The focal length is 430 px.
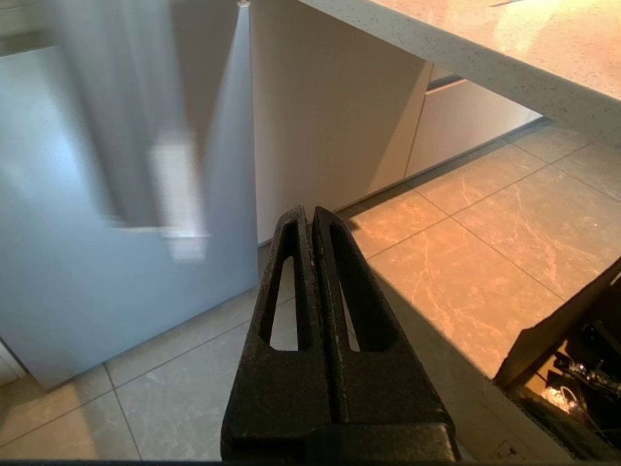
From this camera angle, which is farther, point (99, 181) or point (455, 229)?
point (455, 229)

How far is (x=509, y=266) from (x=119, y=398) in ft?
3.823

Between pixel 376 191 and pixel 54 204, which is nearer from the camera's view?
pixel 54 204

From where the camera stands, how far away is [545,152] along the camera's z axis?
1826 mm

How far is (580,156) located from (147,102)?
5.717 feet

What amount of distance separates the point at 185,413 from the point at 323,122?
2.580 feet

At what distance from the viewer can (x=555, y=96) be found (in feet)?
1.463

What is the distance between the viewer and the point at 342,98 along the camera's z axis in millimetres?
1106

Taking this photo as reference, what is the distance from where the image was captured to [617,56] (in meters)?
0.470

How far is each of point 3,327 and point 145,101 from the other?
0.536 m

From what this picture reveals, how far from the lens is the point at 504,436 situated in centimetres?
83.7

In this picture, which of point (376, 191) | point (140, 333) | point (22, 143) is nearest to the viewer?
point (22, 143)

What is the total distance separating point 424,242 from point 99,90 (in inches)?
42.34

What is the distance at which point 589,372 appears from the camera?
1.094 metres

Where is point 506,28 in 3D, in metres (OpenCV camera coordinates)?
(0.226, -0.238, 0.523)

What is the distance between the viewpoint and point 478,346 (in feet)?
3.863

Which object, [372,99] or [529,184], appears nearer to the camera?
[372,99]

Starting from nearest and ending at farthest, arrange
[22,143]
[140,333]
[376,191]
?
[22,143], [140,333], [376,191]

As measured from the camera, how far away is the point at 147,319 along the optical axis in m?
1.050

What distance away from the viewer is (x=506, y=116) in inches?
66.80

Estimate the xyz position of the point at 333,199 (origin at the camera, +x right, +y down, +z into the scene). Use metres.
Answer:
(0.066, -0.105, 1.333)

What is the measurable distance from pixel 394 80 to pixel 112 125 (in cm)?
76.9

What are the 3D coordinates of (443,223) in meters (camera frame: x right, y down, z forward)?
(0.446, -0.033, 1.507)
